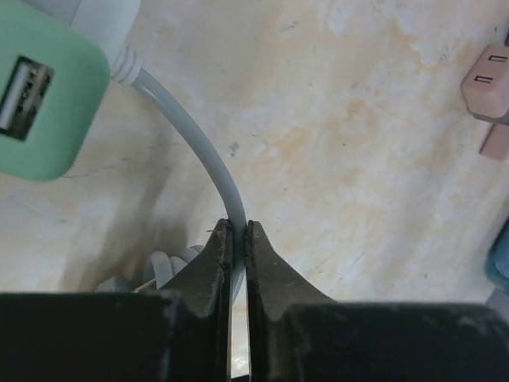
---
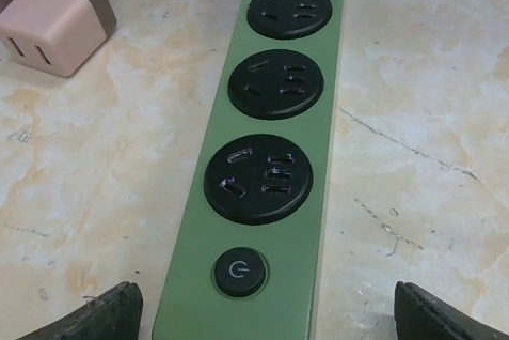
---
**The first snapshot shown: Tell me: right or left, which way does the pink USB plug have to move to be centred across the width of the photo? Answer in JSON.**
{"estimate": "left"}

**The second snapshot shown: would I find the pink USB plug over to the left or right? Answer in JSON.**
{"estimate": "left"}

